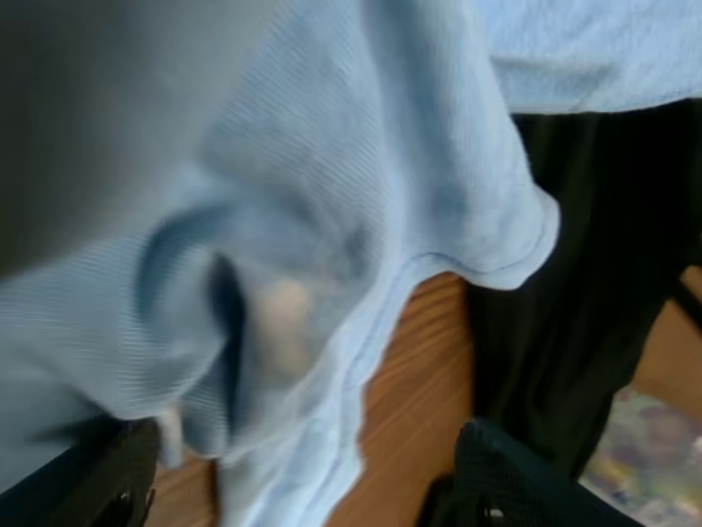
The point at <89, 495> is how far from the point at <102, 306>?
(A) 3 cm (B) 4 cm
A
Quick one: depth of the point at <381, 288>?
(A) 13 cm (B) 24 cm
A
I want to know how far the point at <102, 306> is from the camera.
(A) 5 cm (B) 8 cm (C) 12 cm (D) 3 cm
B
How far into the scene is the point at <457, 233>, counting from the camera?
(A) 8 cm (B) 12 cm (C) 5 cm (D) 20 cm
B
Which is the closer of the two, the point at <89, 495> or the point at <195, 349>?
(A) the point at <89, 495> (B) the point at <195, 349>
A
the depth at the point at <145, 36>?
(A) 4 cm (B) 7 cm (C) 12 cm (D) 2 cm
B
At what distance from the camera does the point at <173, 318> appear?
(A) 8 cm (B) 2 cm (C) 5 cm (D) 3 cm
A
